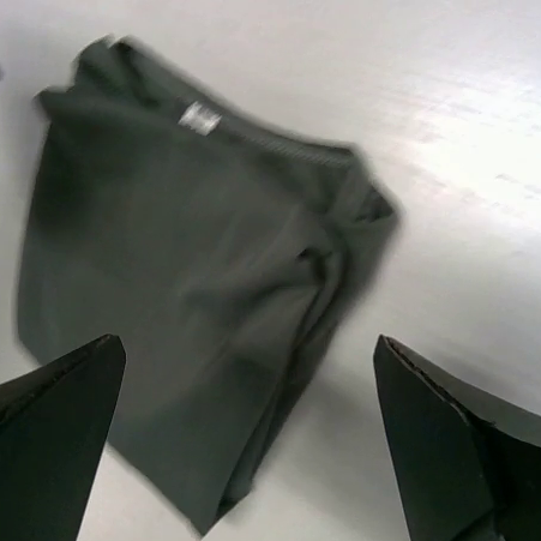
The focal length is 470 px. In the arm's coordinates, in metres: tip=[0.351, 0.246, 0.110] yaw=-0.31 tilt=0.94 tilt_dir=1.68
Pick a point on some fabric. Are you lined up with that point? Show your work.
Fabric: at (199, 234)
Spot straight below the gripper: (347, 320)
Error right in the image ≈ -0.074 m
Error up in the image ≈ 0.042 m
Image right, in the arm's axes = (cos(yaw), sin(yaw)) = (cos(-0.31), sin(-0.31)) = (0.952, -0.305)
Image up, in the arm's axes = (-sin(yaw), cos(yaw)) = (0.305, 0.952)
Move = error right × image right + error up × image up = -0.074 × (0.952, -0.305) + 0.042 × (0.305, 0.952) = (-0.058, 0.063) m
Goal = tip + move = (0.351, 0.246) + (-0.058, 0.063) = (0.293, 0.309) m
Distance to move = √((-0.058)² + 0.063²) = 0.086 m
Lined up (within 0.02 m)? 0.086 ≥ 0.02, so no
